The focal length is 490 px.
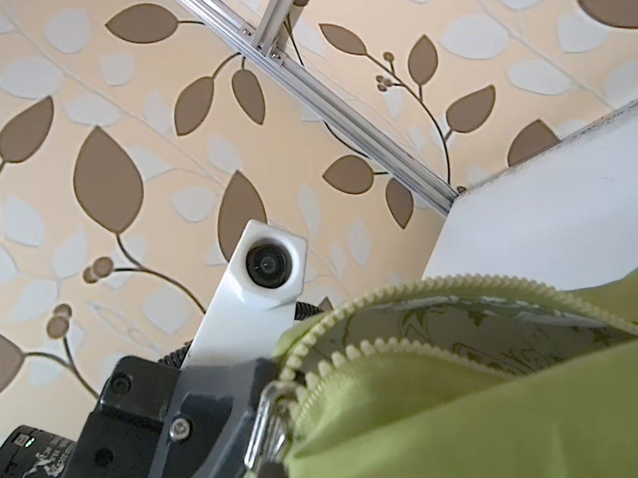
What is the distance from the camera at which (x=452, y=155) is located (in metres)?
0.822

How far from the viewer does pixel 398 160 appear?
873 millimetres

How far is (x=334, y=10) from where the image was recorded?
703mm

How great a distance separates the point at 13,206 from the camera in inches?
24.91

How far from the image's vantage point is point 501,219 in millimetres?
674

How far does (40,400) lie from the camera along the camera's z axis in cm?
60.0

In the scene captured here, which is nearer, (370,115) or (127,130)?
(127,130)

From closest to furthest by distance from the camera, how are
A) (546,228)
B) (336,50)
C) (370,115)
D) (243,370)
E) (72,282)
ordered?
(243,370)
(546,228)
(72,282)
(336,50)
(370,115)

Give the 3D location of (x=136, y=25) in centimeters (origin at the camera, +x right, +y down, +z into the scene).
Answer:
(-30.0, -33.0, 76.6)

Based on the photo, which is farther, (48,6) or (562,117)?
(48,6)

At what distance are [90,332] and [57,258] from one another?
0.340 ft

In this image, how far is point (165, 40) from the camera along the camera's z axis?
0.780m

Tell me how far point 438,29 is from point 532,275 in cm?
32.3

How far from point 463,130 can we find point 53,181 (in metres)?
0.613

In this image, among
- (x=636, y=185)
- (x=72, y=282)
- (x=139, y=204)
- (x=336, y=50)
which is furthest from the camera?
(x=336, y=50)

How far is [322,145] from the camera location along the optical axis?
0.851 metres

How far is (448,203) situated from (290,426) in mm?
820

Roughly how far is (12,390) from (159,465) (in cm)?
54.5

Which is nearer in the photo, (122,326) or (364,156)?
(122,326)

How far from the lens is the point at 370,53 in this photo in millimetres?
734

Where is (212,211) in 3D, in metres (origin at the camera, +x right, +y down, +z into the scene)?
(-0.164, -0.042, 0.744)

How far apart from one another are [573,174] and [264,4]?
504 mm

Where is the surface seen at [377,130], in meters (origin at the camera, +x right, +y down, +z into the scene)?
(0.102, -0.183, 0.862)
